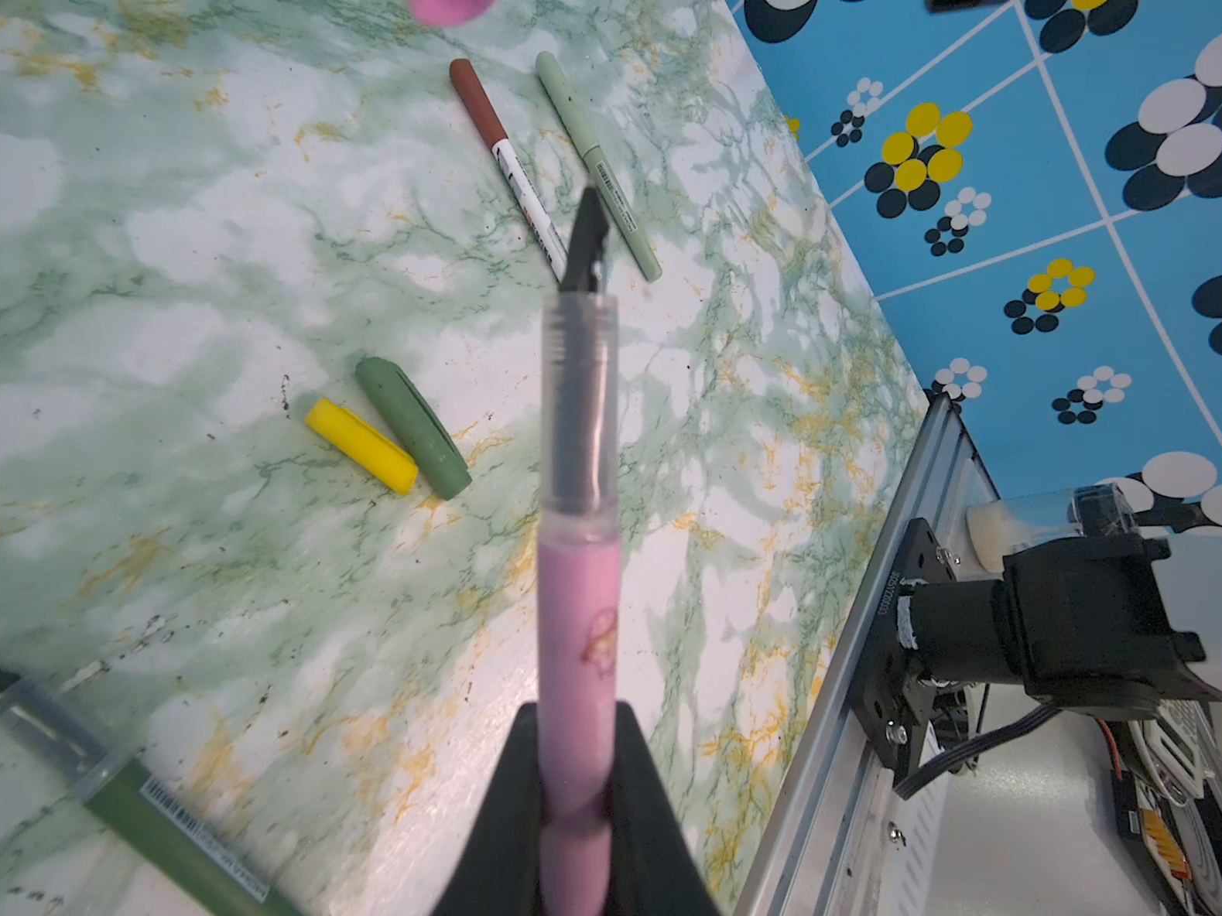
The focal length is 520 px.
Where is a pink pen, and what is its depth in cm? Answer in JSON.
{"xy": [577, 356], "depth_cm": 6.3}
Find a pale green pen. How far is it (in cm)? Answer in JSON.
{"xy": [557, 85], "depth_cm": 30.2}
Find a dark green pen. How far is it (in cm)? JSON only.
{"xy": [108, 778], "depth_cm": 12.6}
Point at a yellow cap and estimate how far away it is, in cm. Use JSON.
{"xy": [335, 423], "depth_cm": 17.8}
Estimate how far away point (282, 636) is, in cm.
16.1
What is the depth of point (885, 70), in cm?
51.1
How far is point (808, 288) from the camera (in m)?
0.45
